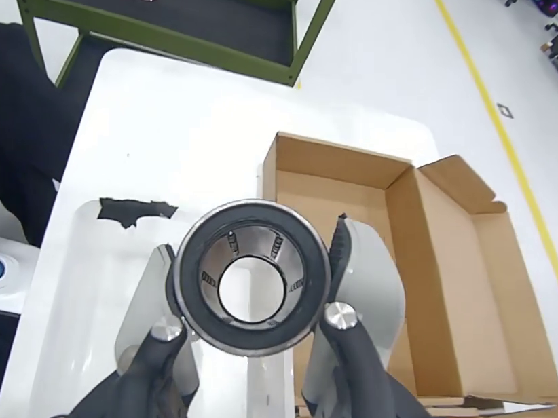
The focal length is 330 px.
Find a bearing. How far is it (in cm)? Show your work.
Location: (191, 286)
Edge pixels: (221, 349), (282, 205)
Span in the image = √((282 - 221)² + (349 - 205)²) = 156 px
Physical span ≈ 5.0 cm
Distance = focal length × physical span / span in the image = 330 × 5.0 / 156 = 10.6 cm
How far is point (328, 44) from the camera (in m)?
1.734
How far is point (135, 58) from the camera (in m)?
0.490
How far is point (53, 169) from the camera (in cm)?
53.3
